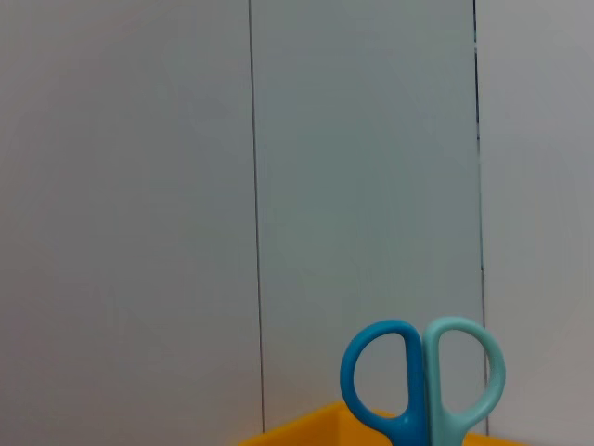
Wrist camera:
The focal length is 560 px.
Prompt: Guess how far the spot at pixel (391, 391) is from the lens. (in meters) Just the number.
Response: 0.584

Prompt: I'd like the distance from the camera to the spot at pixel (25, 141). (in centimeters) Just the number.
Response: 31.9

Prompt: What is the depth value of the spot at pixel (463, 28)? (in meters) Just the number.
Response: 0.722

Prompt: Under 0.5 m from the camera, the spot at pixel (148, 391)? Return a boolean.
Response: True

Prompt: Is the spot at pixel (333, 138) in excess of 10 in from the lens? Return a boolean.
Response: True

